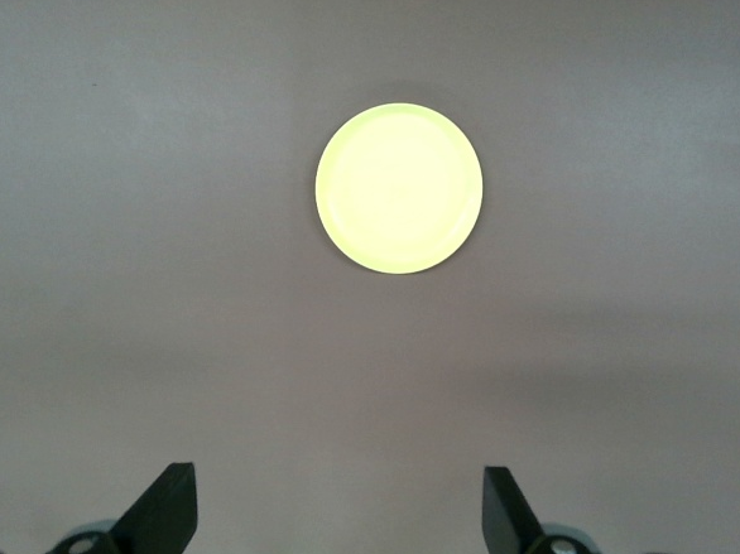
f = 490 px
In image terms, is the yellow plate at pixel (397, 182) left of the end effector? Yes or no?
No

Compute the distance along the gripper's forward axis from the finger tips to the yellow plate. A rough figure will do. Tell me briefly.
Approx. 41 cm.

